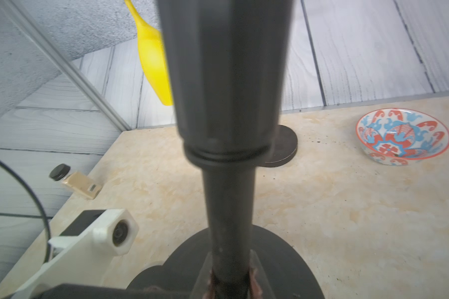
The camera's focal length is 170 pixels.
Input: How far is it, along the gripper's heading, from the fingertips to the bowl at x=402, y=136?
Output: 23.8 cm
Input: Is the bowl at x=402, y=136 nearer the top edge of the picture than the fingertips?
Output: yep
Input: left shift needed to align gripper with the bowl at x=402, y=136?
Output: nope
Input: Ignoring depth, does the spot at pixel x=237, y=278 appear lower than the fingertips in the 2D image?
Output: yep
